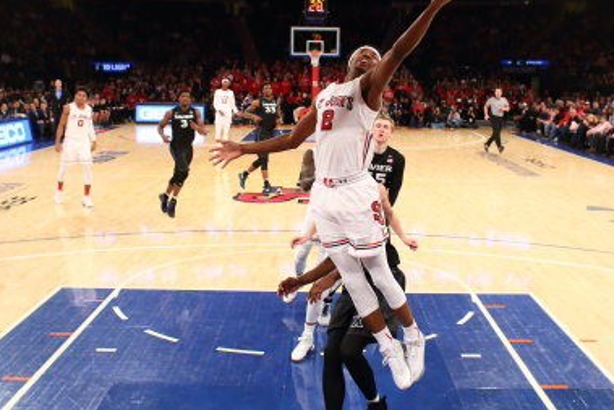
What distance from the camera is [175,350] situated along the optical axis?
5.68 m

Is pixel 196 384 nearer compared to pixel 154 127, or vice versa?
pixel 196 384

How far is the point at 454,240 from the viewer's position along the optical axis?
9482 mm

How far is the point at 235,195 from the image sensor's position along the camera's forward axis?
12.7 metres

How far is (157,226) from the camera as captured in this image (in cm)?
1020

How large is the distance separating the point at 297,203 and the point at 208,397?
284 inches

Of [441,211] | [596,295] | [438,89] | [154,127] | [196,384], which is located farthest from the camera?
[438,89]

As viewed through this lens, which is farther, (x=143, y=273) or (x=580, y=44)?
(x=580, y=44)

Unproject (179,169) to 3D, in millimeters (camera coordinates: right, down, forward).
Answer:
(-1996, -561, 10770)

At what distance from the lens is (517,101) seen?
1219 inches

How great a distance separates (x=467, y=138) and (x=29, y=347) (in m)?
20.6

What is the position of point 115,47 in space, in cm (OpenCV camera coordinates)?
(-1018, -838, 3644)

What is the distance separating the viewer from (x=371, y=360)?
5.46 m

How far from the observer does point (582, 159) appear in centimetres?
1884

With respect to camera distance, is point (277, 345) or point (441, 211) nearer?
point (277, 345)

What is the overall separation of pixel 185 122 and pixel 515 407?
723 cm

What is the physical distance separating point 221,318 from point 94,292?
1562 mm

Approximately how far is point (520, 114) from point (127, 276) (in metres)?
25.5

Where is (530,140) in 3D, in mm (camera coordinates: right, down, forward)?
(8006, -2322, 24391)

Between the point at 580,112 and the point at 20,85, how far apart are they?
22980 millimetres

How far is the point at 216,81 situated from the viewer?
3197 centimetres

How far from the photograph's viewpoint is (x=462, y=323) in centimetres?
633

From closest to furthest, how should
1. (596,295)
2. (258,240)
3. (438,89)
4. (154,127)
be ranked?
(596,295) → (258,240) → (154,127) → (438,89)
